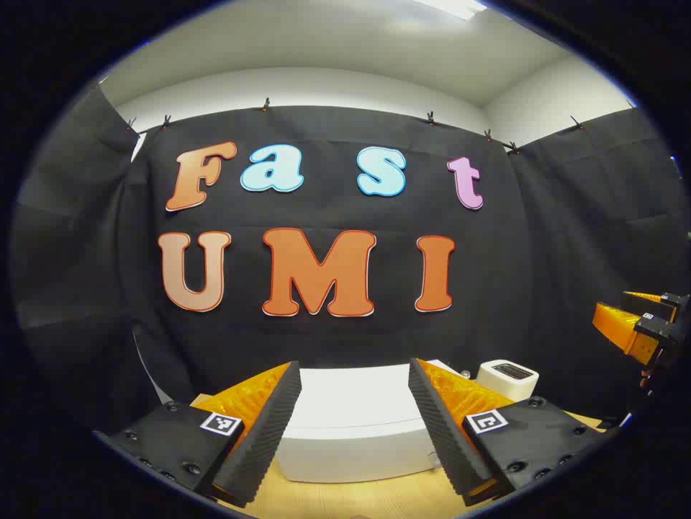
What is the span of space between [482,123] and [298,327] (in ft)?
6.310

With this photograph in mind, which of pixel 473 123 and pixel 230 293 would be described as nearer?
pixel 230 293

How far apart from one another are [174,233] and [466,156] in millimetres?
1263

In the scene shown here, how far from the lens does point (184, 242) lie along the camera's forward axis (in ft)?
2.153

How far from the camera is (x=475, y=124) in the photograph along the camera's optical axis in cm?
121.1

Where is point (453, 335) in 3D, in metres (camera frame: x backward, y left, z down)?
(-0.741, -0.397, 0.316)

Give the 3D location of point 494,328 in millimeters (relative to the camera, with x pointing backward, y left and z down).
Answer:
(-765, -615, 318)

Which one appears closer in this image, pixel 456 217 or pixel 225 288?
pixel 225 288

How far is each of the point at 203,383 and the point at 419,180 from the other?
4.073ft

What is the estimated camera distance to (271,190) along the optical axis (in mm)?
708

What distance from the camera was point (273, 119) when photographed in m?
0.755

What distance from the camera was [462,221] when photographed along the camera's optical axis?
0.798 meters

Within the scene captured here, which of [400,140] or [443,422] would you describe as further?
[400,140]

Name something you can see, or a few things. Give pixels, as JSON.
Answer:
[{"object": "closed white microwave", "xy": [357, 425]}]

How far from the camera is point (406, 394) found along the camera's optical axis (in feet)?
1.228

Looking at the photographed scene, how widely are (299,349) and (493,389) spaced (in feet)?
2.069

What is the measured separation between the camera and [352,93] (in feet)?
3.416

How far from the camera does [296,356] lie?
675 millimetres
